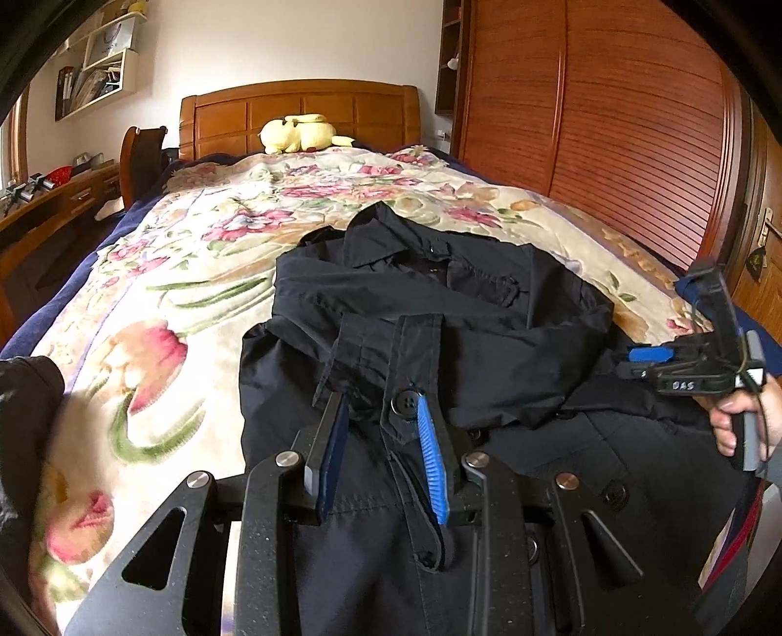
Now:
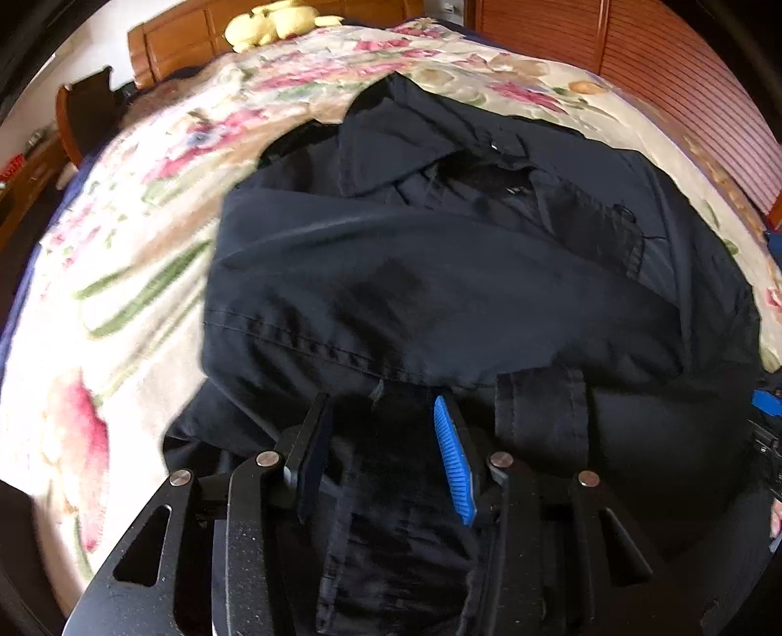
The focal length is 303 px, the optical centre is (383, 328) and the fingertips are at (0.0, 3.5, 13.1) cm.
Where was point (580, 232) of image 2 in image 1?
[470, 288]
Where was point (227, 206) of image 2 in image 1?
[281, 261]
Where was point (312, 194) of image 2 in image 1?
[329, 262]
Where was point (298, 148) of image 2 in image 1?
[321, 241]
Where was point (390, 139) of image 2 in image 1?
[371, 242]
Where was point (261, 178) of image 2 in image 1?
[301, 251]
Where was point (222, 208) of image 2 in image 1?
[276, 263]
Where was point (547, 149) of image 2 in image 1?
[464, 250]
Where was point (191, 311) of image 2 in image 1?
[258, 303]
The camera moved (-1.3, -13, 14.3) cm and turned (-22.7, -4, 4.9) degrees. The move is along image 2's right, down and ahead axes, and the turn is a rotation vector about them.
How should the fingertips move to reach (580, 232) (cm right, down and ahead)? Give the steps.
Match in image 1: (470, 288)
Lens distortion: too large to triangulate
Depth by eye ≈ 16.5 cm
Right of the camera ≈ 13.4 cm
Down from the camera ≈ -6.5 cm
Offset = (right, down, depth) - fingertips = (13.4, -6.5, 16.5) - (0.0, 3.5, 13.1) = (13.4, -10.0, 3.4) cm
Between the fingers? no
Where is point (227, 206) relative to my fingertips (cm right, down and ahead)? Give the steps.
Match in image 1: (281, 261)
Lens distortion: too large to triangulate
Depth by eye ≈ 17.6 cm
Right of the camera ≈ -10.8 cm
Down from the camera ≈ -8.4 cm
Offset = (right, down, depth) - fingertips = (-10.8, -8.4, 17.6) - (0.0, 3.5, 13.1) = (-10.8, -11.9, 4.5) cm
Between the fingers? no
